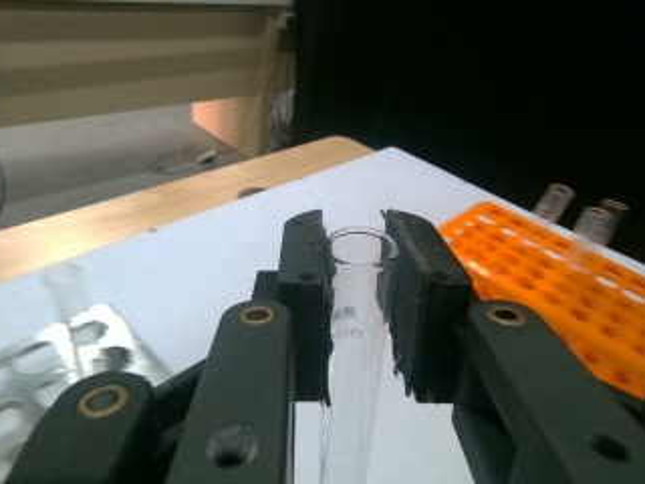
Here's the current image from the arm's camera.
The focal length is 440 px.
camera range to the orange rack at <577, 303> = 341 millimetres
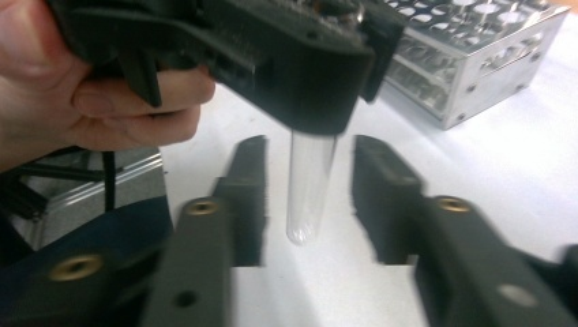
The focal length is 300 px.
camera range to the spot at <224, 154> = 298 millimetres
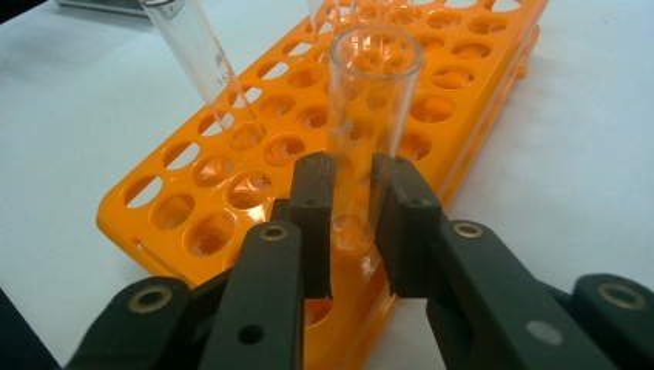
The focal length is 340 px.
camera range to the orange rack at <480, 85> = 139 millimetres
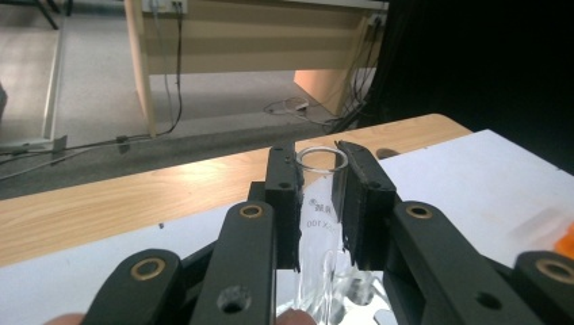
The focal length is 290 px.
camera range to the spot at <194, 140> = 1549 millimetres
